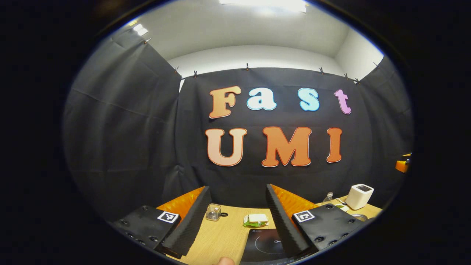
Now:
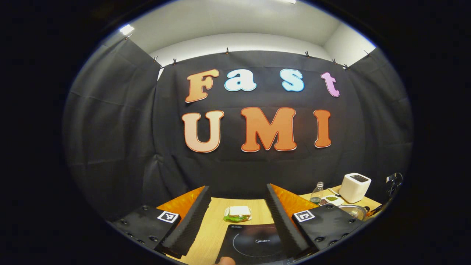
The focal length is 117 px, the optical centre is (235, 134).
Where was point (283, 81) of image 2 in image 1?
[301, 100]
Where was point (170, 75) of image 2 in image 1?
[192, 88]
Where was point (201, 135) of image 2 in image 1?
[224, 150]
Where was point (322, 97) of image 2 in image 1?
[335, 115]
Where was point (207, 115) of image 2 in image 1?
[231, 131]
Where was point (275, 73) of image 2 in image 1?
[293, 92]
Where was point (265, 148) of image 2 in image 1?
[283, 164]
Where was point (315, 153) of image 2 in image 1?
[327, 168]
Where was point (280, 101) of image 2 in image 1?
[298, 121]
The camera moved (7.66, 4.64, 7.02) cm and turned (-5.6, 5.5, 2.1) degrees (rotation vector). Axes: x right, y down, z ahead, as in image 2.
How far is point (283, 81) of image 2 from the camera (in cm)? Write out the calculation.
Match in image 1: (301, 100)
Lens distortion: too large to triangulate
Estimated depth: about 73.4 cm
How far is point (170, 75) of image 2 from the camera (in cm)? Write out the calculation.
Match in image 1: (192, 88)
Lens distortion: too large to triangulate
Estimated depth: about 88.3 cm
